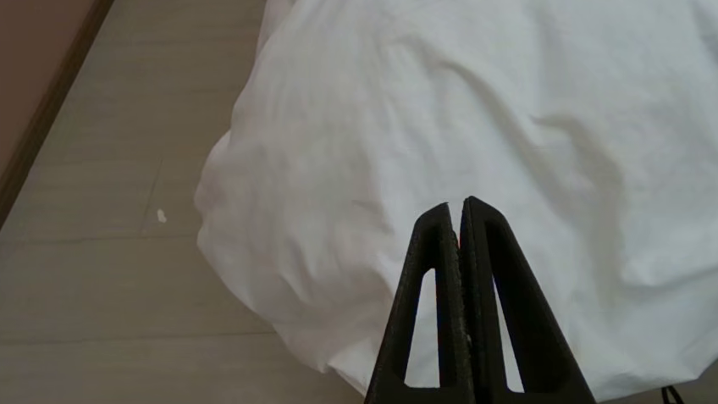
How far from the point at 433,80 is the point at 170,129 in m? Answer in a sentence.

The segment joining the point at 170,129 and the point at 433,80 has a length of 0.997 meters.

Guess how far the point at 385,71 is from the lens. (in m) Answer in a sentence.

Along the camera's viewing axis, the point at 385,71 is 0.363 meters out.

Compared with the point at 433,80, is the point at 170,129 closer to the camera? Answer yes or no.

No

